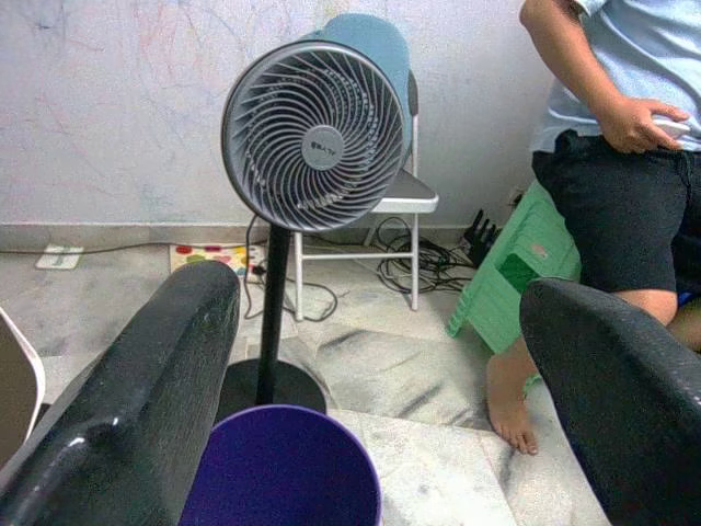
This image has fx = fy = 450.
Operator: quick check: the spot at pixel column 149, row 312 or the spot at pixel column 321, row 100 closer to cam? Reply in plain English.
Robot: Depth-wise, of the spot at pixel column 149, row 312 and the spot at pixel column 321, row 100, the nearer is the spot at pixel column 149, row 312.
Operator: Estimate depth: the spot at pixel column 344, row 34. Report lengths in inches. Reply in plain English.
Robot: From the look of it, the spot at pixel column 344, row 34 is 47.2 inches from the camera.
Operator: Any idea how far the spot at pixel column 149, row 312 is from the spot at pixel column 321, row 100, in inches? Reply in plain English.
Robot: The real-world distance between the spot at pixel column 149, row 312 and the spot at pixel column 321, row 100 is approximately 21.7 inches.
